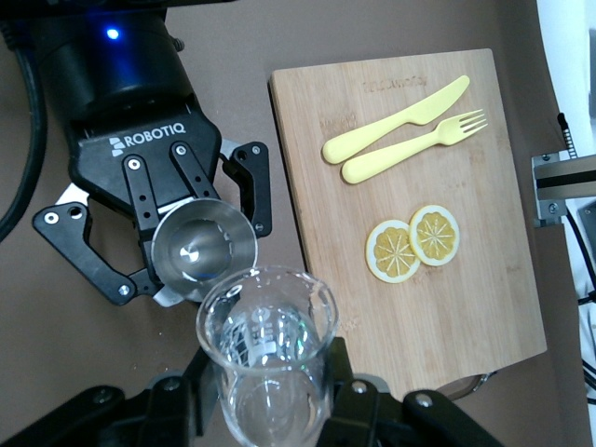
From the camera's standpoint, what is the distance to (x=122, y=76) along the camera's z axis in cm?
16.1

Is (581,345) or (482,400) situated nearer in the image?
(482,400)

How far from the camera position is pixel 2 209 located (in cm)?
28.0

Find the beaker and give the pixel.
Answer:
(267,358)

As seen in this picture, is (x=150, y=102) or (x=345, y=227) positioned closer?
(x=150, y=102)

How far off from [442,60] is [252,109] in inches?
7.72

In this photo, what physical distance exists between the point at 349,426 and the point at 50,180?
304 millimetres

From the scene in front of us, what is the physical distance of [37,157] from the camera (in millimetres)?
189

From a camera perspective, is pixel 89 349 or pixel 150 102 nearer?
pixel 150 102

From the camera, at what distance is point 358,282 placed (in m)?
0.33

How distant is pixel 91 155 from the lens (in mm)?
168

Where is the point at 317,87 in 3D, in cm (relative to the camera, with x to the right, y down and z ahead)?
(1.5, -12.4, 32.4)

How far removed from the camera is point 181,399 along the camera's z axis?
10.9 centimetres

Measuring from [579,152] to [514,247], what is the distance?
0.16m

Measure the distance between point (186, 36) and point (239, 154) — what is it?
0.18 m

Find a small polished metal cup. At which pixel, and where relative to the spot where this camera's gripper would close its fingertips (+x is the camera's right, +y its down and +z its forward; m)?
[203, 253], offset (-0.036, -0.046, 0.009)

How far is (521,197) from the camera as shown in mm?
390

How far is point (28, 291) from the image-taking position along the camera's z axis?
11.17 inches

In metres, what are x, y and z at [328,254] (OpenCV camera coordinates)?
(0.025, 0.027, 0.325)
